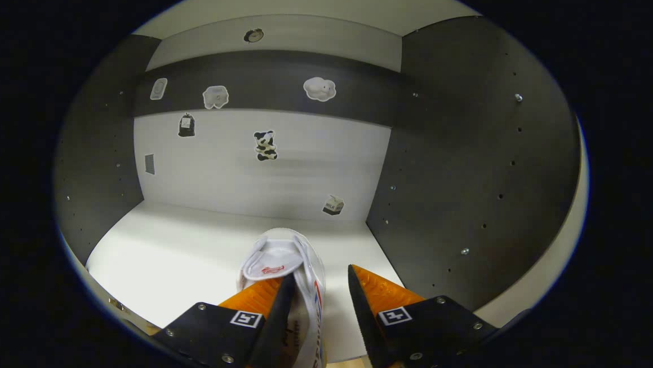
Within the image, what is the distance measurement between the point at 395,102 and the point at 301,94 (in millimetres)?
162

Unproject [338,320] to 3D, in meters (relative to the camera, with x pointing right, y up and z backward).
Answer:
(0.017, -0.171, -0.146)

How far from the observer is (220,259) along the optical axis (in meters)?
0.202

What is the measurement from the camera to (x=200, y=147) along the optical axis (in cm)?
24.8

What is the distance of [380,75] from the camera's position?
0.807 feet

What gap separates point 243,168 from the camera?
28.1 centimetres

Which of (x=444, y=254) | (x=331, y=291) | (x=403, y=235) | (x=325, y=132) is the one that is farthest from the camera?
(x=325, y=132)

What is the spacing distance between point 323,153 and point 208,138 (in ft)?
0.658

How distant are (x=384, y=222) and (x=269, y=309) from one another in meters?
0.257

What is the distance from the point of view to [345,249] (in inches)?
10.99

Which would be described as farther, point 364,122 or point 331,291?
point 364,122

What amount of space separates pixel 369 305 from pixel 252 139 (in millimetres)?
282

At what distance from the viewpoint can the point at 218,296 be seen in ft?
0.467

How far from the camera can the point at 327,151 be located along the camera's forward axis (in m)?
0.294

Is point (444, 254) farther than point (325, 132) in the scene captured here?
No

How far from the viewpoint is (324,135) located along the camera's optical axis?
0.281m

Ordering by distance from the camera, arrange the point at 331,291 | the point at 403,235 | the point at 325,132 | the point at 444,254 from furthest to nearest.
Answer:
the point at 325,132, the point at 403,235, the point at 331,291, the point at 444,254

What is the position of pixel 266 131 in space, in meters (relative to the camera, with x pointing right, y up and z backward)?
(-0.094, 0.093, -0.262)

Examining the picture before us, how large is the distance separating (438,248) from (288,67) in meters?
0.346

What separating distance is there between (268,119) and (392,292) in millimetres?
286

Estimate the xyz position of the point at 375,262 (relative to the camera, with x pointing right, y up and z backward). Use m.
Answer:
(0.080, -0.141, -0.255)

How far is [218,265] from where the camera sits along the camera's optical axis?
19.0cm

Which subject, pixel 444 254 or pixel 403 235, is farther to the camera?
pixel 403 235
